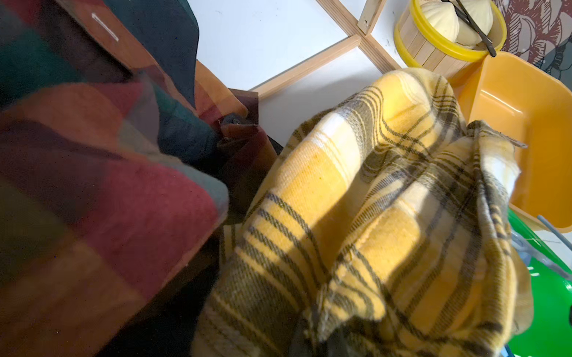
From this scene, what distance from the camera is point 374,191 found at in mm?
107

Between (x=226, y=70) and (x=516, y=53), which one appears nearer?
(x=226, y=70)

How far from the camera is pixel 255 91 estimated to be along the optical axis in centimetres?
34.0

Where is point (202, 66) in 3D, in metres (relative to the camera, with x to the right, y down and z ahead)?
(-0.091, -0.117, 0.289)

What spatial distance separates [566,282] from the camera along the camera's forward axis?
20.3 cm

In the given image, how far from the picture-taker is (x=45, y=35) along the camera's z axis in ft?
0.461

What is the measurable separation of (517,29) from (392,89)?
56.1 centimetres

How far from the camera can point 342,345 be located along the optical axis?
68 mm

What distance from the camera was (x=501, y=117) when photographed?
1.258ft

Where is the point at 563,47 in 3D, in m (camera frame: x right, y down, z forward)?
(0.510, -0.226, 0.407)

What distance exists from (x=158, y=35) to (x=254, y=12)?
0.787 feet

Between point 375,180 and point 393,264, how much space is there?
3.9 centimetres

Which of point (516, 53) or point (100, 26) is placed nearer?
point (100, 26)

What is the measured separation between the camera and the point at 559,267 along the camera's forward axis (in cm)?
19.9

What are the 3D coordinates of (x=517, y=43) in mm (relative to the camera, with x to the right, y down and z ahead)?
(474, -258, 463)

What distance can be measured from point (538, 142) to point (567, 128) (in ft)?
0.121

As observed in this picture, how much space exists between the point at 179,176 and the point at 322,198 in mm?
52

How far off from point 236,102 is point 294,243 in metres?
0.249

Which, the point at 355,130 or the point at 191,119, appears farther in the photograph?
the point at 191,119

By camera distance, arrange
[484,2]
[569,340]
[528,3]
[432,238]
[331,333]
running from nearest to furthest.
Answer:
1. [331,333]
2. [432,238]
3. [569,340]
4. [484,2]
5. [528,3]

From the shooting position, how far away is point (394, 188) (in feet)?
0.352

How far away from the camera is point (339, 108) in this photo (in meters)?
0.116

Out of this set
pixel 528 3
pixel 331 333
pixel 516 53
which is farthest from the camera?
pixel 516 53
